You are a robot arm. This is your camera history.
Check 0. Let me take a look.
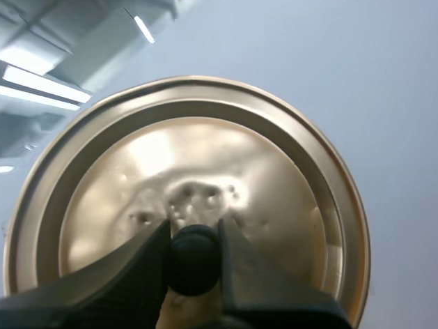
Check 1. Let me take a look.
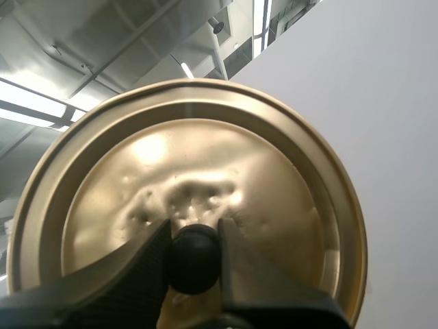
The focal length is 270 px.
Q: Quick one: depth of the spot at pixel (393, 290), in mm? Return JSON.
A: {"answer_mm": 294}
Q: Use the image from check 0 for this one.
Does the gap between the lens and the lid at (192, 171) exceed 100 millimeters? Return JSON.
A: {"answer": true}
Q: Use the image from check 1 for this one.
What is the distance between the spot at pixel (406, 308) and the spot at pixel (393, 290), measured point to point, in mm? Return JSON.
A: {"answer_mm": 19}
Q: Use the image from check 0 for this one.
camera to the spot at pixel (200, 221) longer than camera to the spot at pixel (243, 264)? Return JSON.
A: {"answer": true}
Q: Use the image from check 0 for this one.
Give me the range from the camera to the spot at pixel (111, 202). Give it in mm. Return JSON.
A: {"answer_mm": 139}
